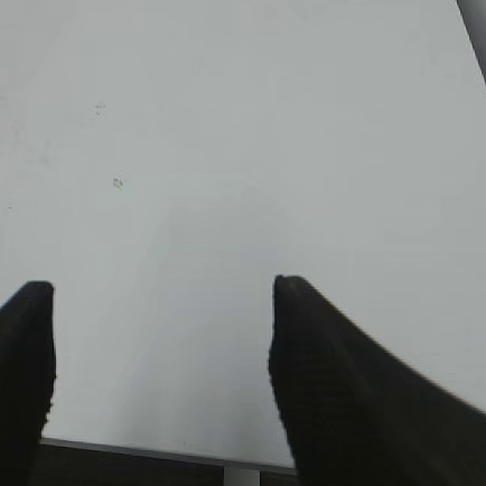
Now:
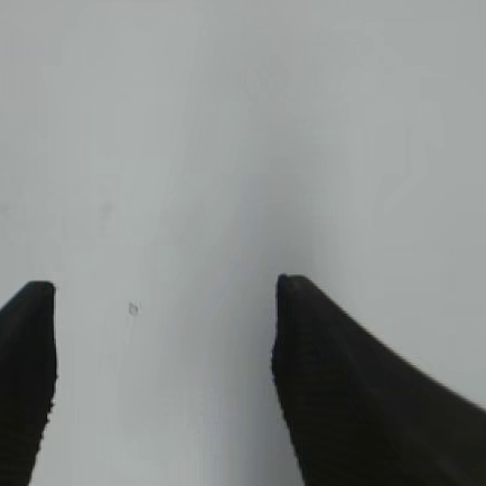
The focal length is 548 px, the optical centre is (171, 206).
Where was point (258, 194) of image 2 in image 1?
[243, 107]
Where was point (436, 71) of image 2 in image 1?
[402, 35]
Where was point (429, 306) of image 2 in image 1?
[404, 201]
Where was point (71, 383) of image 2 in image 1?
[47, 240]
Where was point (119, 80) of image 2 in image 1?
[119, 17]
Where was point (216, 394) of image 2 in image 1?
[195, 259]
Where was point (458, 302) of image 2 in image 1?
[431, 200]
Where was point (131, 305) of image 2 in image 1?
[115, 181]
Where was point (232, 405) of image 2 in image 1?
[211, 269]
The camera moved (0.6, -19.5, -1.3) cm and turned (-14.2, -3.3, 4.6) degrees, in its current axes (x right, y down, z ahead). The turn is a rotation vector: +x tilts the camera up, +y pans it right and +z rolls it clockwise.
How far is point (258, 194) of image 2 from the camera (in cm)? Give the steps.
In image 1: (243, 107)
Lens distortion: small
With the camera's turn undone = (243, 107) rotated by (14.2, 3.3, -4.6) degrees = (268, -52)
Parallax in y = -52 - 194 = -246 px
Pixels from centre = -52 - 206 = -258 px
Depth = (focal length · move down - pixels from centre · move ahead) / parallax = (548 · (-19.5) - (-258) · (-1.3)) / (-246) = (-10686 - 335.4) / (-246) = -11021.4 / (-246) = 44.8 cm
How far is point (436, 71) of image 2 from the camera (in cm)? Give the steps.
In image 1: (402, 35)
Lens distortion: small
With the camera's turn undone = (402, 35) rotated by (14.2, 3.3, -4.6) degrees = (450, -161)
Parallax in y = -161 - 71 = -232 px
Pixels from centre = -161 - 206 = -367 px
Depth = (focal length · move down - pixels from centre · move ahead) / parallax = (548 · (-19.5) - (-367) · (-1.3)) / (-232) = (-10686 - 477.1) / (-232) = -11163.1 / (-232) = 48.1 cm
